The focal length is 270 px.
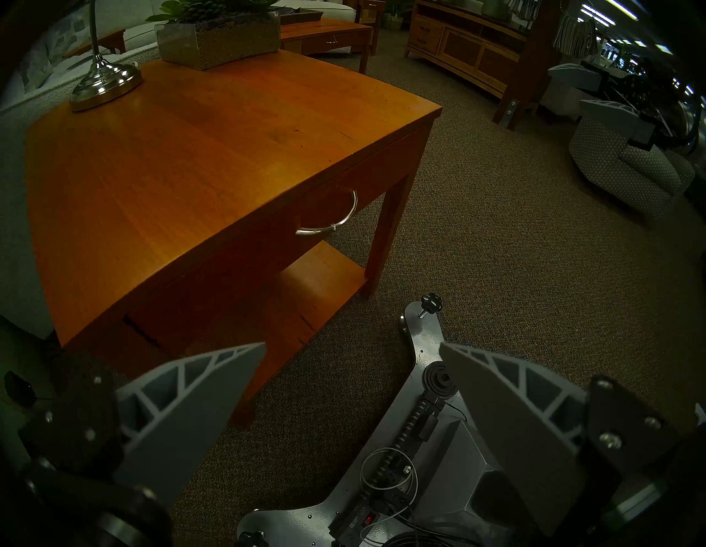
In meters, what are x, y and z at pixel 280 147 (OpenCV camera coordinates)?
(-0.080, -0.142, 0.288)

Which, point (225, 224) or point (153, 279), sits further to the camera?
point (225, 224)

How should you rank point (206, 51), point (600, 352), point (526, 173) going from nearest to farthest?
point (206, 51), point (600, 352), point (526, 173)

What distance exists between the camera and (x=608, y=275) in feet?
3.714

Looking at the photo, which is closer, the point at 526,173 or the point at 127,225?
the point at 127,225

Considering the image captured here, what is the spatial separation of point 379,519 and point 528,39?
103.11 inches

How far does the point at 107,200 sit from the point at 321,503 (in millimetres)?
632

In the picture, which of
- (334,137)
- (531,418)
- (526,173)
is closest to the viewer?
(531,418)

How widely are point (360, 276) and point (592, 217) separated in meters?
1.568

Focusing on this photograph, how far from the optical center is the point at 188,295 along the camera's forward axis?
22.2cm

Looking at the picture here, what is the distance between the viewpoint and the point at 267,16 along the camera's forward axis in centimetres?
44.5

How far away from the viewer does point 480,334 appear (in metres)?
0.878

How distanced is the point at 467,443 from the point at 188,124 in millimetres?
743

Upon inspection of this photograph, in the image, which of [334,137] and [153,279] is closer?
[153,279]

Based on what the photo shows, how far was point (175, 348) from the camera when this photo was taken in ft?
0.808

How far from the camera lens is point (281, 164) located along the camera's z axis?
0.269 metres

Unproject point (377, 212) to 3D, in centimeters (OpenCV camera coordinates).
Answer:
(11.3, -26.8, 115.0)

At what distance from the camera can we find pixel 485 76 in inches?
83.12

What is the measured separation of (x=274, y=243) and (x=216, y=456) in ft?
2.032

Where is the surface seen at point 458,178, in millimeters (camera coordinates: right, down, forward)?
(574, -519, 1395)

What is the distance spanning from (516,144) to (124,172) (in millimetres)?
2231

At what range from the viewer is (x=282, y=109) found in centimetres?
34.2

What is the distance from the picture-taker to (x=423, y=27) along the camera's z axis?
7.778 feet
